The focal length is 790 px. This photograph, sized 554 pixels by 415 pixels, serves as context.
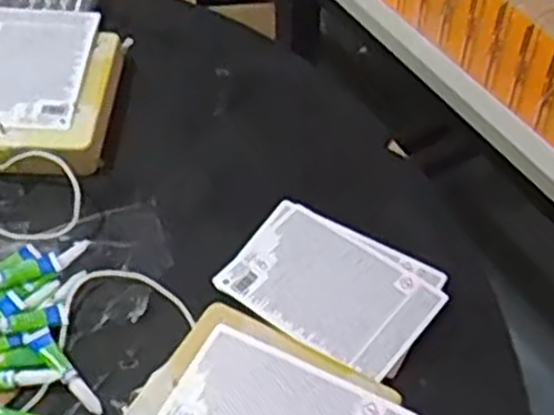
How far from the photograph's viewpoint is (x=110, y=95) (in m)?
0.790

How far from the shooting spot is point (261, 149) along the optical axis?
74.7cm

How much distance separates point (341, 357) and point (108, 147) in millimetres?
317

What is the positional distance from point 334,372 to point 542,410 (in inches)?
37.63

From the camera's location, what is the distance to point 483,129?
0.820m

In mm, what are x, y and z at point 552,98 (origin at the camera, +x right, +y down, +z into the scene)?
(270, -107, 756)

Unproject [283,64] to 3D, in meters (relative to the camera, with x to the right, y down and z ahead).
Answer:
(0.008, -0.155, 0.859)

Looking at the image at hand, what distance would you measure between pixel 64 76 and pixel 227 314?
317 millimetres

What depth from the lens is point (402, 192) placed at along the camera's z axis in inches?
30.11

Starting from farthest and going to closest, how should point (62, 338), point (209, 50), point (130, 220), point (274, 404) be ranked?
point (209, 50) → point (130, 220) → point (62, 338) → point (274, 404)

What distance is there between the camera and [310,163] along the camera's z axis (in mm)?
746

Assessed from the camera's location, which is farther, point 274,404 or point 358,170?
point 358,170

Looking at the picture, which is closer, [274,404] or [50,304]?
[274,404]

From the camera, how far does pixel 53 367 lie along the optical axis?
620 mm

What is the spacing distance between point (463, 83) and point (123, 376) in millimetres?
474

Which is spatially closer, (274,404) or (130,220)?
(274,404)

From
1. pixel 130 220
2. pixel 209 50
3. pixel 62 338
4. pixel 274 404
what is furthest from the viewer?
pixel 209 50

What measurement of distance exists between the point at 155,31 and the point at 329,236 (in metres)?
0.348

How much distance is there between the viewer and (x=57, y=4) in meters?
0.892

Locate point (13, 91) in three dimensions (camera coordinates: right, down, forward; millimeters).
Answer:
(-248, -110, 772)

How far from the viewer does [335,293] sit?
26.33 inches

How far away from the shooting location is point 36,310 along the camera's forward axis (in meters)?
0.650

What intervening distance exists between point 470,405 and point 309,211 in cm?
22.6
